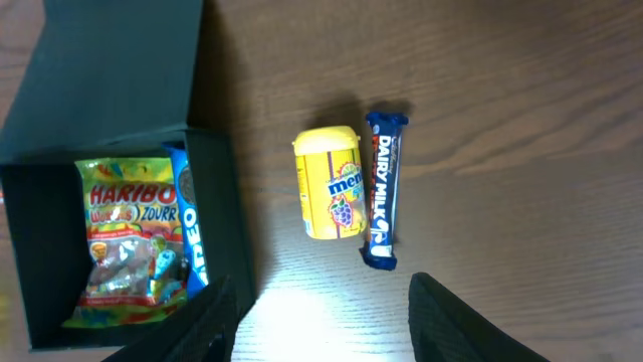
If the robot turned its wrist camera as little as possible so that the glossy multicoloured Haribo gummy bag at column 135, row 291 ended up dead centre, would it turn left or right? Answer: left
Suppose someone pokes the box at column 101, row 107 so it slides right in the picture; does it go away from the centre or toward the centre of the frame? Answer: toward the centre
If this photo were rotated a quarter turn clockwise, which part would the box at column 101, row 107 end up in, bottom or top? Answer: top
